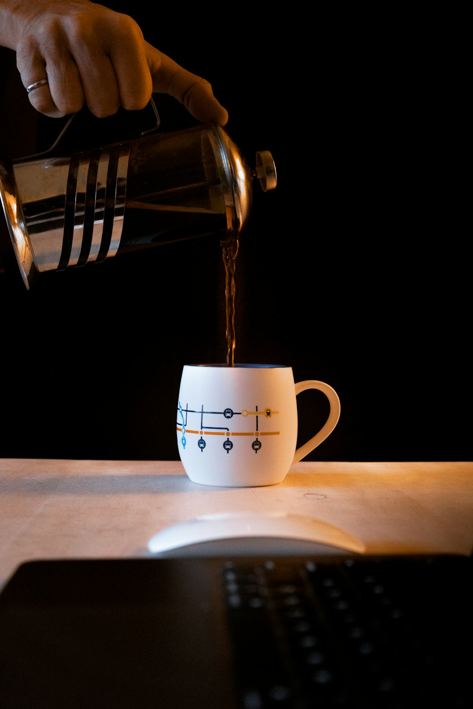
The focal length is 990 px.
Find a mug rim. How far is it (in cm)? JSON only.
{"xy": [243, 367], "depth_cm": 77.0}
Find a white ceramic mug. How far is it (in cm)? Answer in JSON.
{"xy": [243, 422], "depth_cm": 69.8}
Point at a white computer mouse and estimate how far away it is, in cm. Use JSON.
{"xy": [251, 535], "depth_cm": 57.0}
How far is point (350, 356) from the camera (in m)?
0.863
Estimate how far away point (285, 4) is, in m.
0.818
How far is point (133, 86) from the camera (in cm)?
67.2
